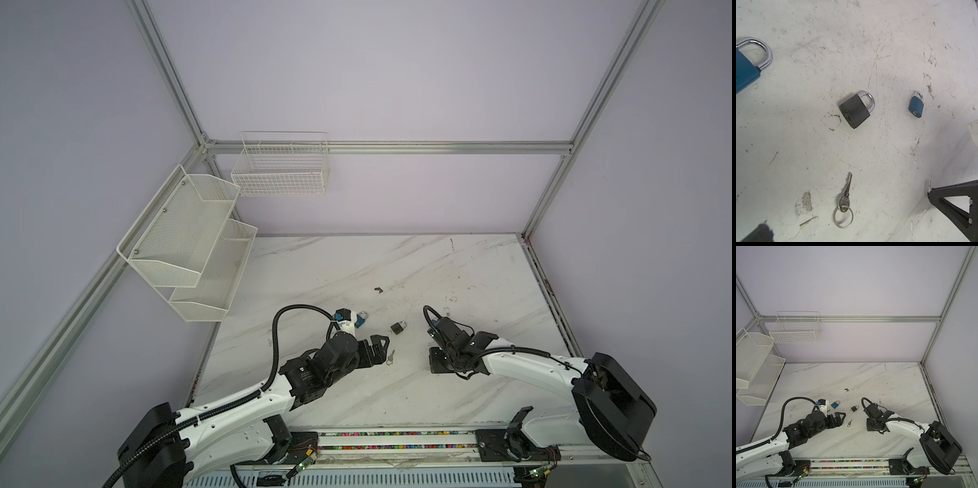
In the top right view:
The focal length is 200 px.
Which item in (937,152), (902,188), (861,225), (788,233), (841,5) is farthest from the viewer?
(937,152)

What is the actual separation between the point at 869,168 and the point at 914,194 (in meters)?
0.082

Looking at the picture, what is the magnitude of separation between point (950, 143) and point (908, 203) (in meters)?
0.153

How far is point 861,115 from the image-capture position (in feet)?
0.835

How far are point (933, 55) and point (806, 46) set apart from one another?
10.70 inches

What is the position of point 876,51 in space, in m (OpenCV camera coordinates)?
(0.032, -0.101, 0.316)

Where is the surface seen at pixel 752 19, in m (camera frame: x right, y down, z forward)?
(-0.108, -0.099, 0.225)

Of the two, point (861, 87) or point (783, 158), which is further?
point (861, 87)

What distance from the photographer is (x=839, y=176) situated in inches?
9.08

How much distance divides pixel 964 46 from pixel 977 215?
0.423 m

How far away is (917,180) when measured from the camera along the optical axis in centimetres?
29.2

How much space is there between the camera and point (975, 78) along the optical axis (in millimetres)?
492

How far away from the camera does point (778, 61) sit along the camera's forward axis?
227 mm

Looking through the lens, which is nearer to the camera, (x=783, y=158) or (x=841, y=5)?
(x=783, y=158)

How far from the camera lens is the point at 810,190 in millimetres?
210

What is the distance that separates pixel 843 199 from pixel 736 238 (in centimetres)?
9.6

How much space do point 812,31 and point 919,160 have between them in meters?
0.226

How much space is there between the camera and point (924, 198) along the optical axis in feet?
0.952

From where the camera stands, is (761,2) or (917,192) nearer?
(761,2)

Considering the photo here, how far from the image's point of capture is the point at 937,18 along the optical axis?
457 mm

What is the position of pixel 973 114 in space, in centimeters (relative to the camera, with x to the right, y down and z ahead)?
(26.5, -1.4, 43.8)

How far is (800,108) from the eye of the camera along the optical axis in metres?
0.227

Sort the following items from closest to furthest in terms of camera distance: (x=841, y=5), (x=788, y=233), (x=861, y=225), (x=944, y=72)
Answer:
(x=788, y=233), (x=861, y=225), (x=841, y=5), (x=944, y=72)
